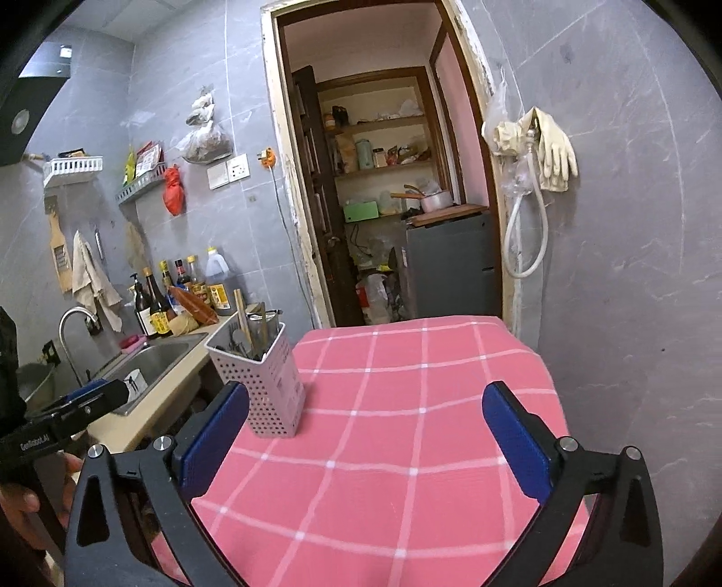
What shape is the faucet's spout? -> A curved, arching hook shape
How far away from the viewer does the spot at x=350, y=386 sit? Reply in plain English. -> Close to 45.9 centimeters.
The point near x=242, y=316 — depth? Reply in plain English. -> Roughly 40.4 centimeters from the viewpoint.
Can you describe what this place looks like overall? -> This is a small kitchen with grey marble-look walls, a sink and bottles along a counter on the left, and a table covered in a pink cloth in front. An open doorway at the back leads to a storage area with cluttered shelves. Two dark gripper fingers with blue pads reach in from the bottom of the view.
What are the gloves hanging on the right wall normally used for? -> They are normally worn to protect the hands during cleaning or other household work.
